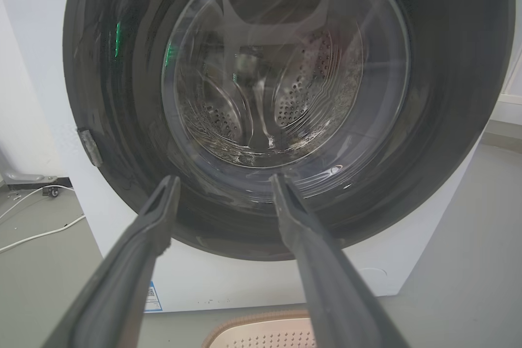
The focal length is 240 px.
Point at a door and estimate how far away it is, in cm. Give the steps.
Location: (430, 145)
Edge pixels: (78, 130), (482, 130)
Span in the image = 482 - 78 = 404 px
Actual span ≈ 49.7 cm
Depth = focal length × actual span / span in the image = 240 × 49.7 / 404 = 29.5 cm
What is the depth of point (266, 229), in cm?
36.9
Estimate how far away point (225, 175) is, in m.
0.372
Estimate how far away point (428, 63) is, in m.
0.262
